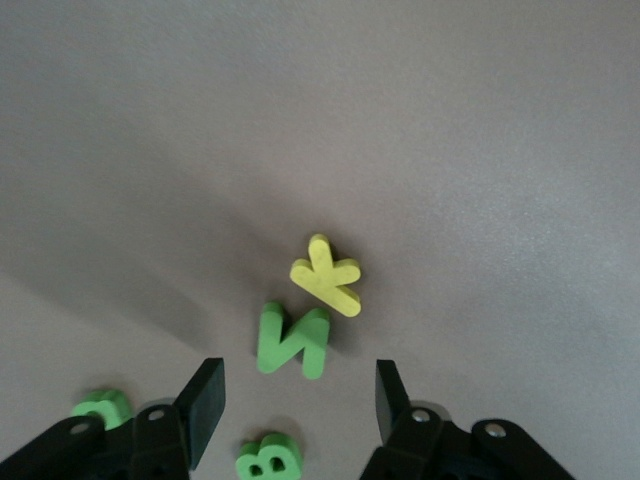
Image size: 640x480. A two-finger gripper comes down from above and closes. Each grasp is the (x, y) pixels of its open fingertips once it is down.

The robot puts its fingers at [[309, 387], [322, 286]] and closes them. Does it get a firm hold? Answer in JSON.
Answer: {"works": false, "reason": "blocked"}

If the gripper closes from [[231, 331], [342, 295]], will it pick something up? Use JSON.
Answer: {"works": false, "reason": "blocked"}

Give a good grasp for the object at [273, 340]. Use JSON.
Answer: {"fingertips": [[235, 333], [352, 342]]}

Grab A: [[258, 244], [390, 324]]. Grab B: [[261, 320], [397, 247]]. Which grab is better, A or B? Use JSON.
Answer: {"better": "A", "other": "blocked"}

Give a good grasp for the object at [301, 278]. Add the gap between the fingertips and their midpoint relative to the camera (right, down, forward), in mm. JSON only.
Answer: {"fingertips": [[256, 208], [400, 336]], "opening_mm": 84, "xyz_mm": [4, 13, 164]}

